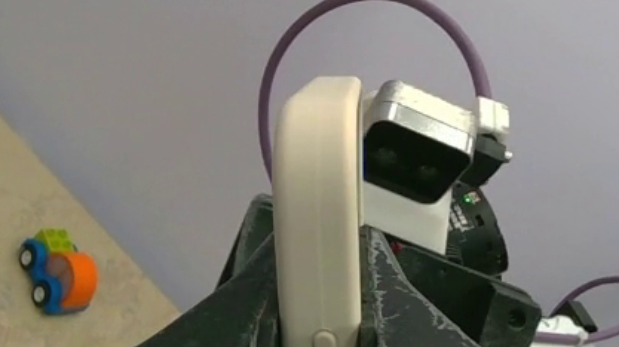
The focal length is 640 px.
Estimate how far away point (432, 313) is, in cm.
9.2
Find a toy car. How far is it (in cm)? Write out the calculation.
Pixel: (60, 269)
Opposite edges: (45, 228), (74, 311)
Span in pixels = sqrt((74 - 45)**2 + (311 - 228)**2) = 88 px
Physical span ~ 10.1 cm
Distance = focal length * physical span / span in pixels = 640 * 10.1 / 88 = 73.5 cm
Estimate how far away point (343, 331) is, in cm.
9.5
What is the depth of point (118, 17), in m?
0.844
